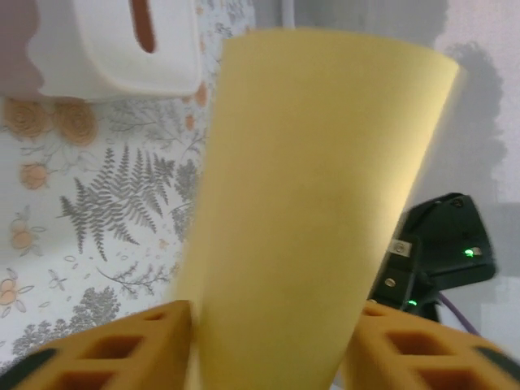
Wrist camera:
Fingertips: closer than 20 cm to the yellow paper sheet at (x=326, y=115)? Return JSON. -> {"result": true}
